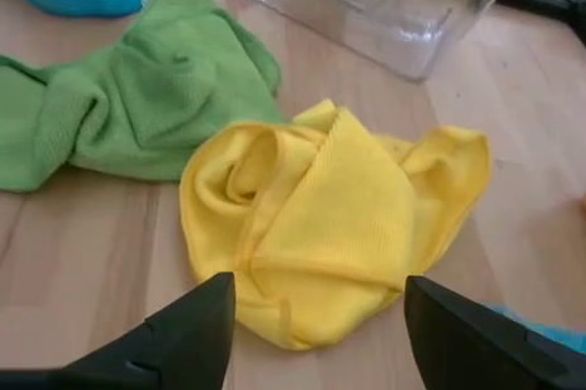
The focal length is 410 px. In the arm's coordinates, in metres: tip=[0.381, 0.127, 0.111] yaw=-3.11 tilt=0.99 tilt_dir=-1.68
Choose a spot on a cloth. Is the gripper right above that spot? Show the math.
Cloth: pixel (114, 111)
Where the gripper would land: (260, 387)
Offset right in the picture ≈ -0.097 m
Offset up in the picture ≈ 0.135 m
Picture right, in the arm's axes = (cos(yaw), sin(yaw)) = (cos(-3.11), sin(-3.11)) = (-1.000, -0.032)
Picture up, in the arm's axes = (-sin(yaw), cos(yaw)) = (0.032, -1.000)
Move = offset right · picture right + offset up · picture up = -0.097 · (-1.000, -0.032) + 0.135 · (0.032, -1.000) = (0.101, -0.132) m
Target = tip + move = (0.381, 0.127) + (0.101, -0.132) = (0.482, -0.005) m
Distance to move = √(0.101² + (-0.132)²) = 0.166 m
Lined up (within 0.02 m)? 0.166 ≥ 0.02, so no
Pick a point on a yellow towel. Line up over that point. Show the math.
Yellow towel: pixel (326, 204)
Where the gripper would land: (260, 387)
Offset right in the picture ≈ 0.026 m
Offset up in the picture ≈ 0.085 m
Picture right, in the arm's axes = (cos(yaw), sin(yaw)) = (cos(-3.11), sin(-3.11)) = (-1.000, -0.032)
Picture up, in the arm's axes = (-sin(yaw), cos(yaw)) = (0.032, -1.000)
Move = offset right · picture right + offset up · picture up = 0.026 · (-1.000, -0.032) + 0.085 · (0.032, -1.000) = (-0.023, -0.086) m
Target = tip + move = (0.381, 0.127) + (-0.023, -0.086) = (0.358, 0.041) m
Distance to move = √((-0.023)² + (-0.086)²) = 0.089 m
Lined up before moving (within 0.02 m)? 0.089 ≥ 0.02, so no
